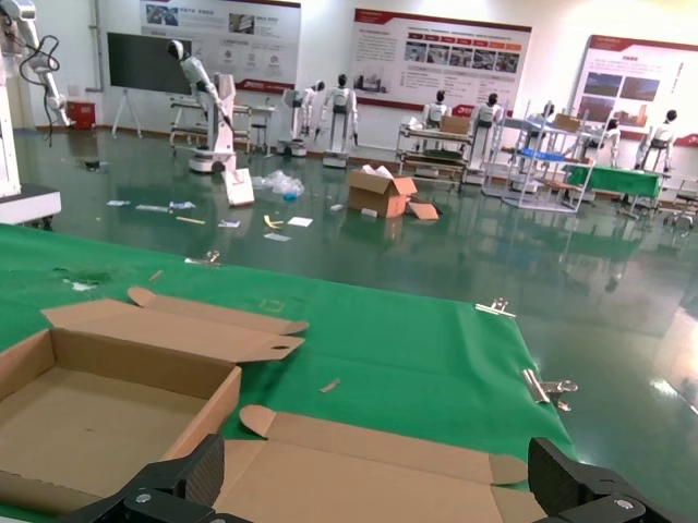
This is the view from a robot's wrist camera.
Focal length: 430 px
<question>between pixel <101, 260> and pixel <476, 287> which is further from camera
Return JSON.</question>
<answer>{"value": "pixel <476, 287>"}</answer>
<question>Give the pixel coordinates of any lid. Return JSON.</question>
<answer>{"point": [371, 479]}</answer>
